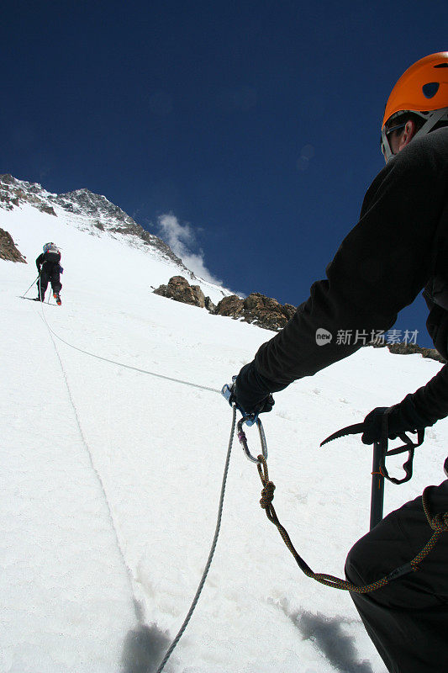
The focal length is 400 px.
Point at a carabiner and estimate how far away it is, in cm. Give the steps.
Position in the image: (245, 438)
Endpoints: (245, 416), (259, 463)
Size in pixels = sqrt((259 - 245)**2 + (463 - 416)**2) = 49 px
Actual size ~ 11.4 cm
Distance from the camera = focal length * actual size / size in pixels = 400 * 11.4 / 49 = 93.1 cm
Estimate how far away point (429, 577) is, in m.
0.618
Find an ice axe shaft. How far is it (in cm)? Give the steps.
Position in the image: (376, 486)
Endpoints: (373, 527), (378, 442)
Size in pixels = sqrt((378 - 373)**2 + (527 - 442)**2) = 85 px
Actual size ~ 19.6 cm
Distance from the camera = focal length * actual size / size in pixels = 400 * 19.6 / 85 = 92.2 cm
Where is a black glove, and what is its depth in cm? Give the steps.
Position in the image: (395, 421)
Endpoints: (364, 431), (419, 414)
Size in pixels = sqrt((419 - 364)**2 + (431 - 414)**2) = 58 px
Actual size ~ 14.6 cm
Distance from the camera = focal length * actual size / size in pixels = 400 * 14.6 / 58 = 100.7 cm
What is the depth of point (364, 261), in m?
0.618
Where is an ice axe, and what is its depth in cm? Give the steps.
Position in the image: (382, 462)
Endpoints: (379, 521), (385, 410)
Size in pixels = sqrt((385 - 379)**2 + (521 - 410)**2) = 111 px
Actual size ~ 26.3 cm
Distance from the camera = focal length * actual size / size in pixels = 400 * 26.3 / 111 = 94.8 cm
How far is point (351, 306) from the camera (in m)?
0.638
